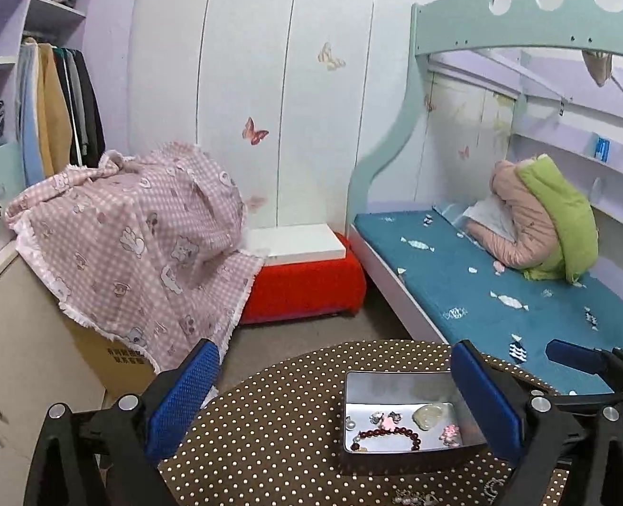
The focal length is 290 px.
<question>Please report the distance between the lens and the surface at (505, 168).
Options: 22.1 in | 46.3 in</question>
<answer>46.3 in</answer>
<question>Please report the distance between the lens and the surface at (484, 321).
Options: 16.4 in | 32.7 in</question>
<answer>32.7 in</answer>
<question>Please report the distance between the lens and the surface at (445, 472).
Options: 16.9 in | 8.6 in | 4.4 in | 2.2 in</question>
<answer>8.6 in</answer>
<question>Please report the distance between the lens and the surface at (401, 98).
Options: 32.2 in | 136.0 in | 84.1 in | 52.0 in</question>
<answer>52.0 in</answer>
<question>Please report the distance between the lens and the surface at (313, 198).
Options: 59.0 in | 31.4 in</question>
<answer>59.0 in</answer>
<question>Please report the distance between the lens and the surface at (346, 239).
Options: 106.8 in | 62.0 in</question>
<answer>62.0 in</answer>
